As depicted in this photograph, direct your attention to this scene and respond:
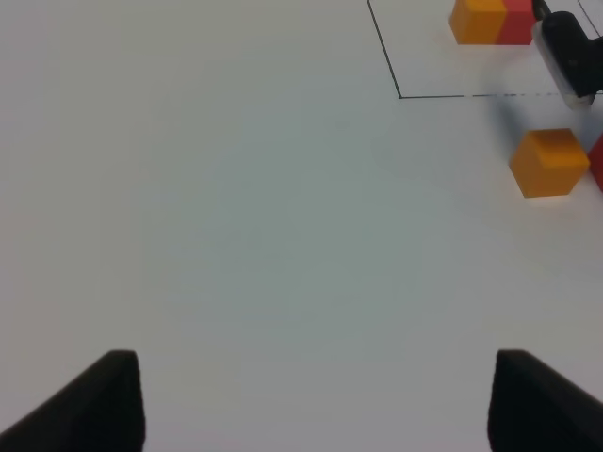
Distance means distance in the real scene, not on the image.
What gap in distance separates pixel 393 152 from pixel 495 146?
76 mm

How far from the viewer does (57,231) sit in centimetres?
35.0

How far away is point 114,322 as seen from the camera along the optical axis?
12.18 inches

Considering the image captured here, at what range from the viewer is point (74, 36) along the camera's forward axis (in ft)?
1.613

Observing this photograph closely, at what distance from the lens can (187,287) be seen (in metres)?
0.326

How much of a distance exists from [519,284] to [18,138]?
34.4 cm

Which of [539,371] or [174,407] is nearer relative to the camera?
[539,371]

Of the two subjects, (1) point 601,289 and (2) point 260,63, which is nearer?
(1) point 601,289

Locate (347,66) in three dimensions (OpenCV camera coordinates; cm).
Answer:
(3.9, -13.1, 48.1)

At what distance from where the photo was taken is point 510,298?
0.332 metres

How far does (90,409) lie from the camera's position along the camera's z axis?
0.305ft

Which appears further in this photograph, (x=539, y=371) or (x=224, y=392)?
(x=224, y=392)

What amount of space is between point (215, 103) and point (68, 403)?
0.369 meters

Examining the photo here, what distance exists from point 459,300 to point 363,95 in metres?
0.196

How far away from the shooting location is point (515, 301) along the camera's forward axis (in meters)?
0.330

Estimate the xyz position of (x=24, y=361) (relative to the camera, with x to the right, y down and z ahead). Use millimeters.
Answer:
(-139, 70, 292)

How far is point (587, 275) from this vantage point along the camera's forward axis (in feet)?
1.135
